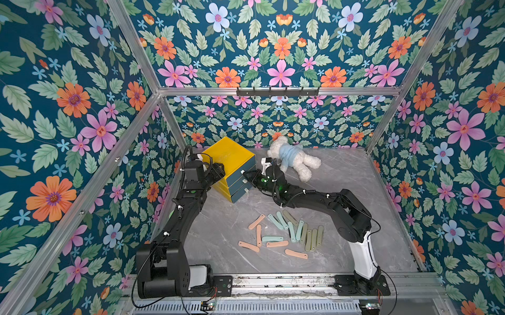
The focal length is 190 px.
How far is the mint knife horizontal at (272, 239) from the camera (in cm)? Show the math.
Opposite edges: (261, 239), (283, 239)
Actual size ~ 9.8 cm
Size in pixels = 283 - 261 = 22 px
Depth = focal length * actual size / size in pixels = 190 * 9.8 / 22 = 84.6 cm
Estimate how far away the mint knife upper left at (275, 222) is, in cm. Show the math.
Opposite edges: (268, 214), (282, 229)
Actual size ~ 9.5 cm
Size in pixels = sqrt((282 - 268)**2 + (229 - 214)**2) = 21 px
Depth = focal length * actual size / size in pixels = 190 * 9.5 / 21 = 86.0 cm
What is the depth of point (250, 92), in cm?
93.4
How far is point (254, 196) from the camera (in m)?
1.01
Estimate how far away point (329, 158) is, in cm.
118.0
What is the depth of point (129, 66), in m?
0.79
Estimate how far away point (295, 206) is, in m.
0.70
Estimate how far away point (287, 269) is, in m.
0.80
